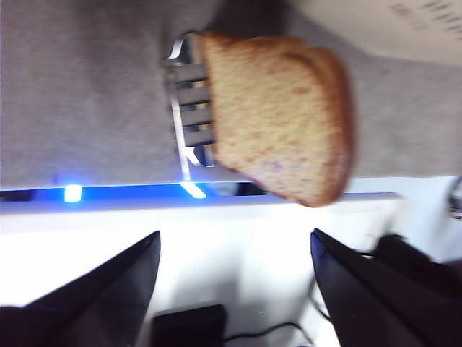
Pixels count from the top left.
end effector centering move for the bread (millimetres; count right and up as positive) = [30, 32]
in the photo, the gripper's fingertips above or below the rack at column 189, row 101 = below
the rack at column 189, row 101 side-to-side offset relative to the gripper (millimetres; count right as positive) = -40
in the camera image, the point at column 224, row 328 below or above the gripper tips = below
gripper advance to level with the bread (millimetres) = 97
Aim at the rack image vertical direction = up
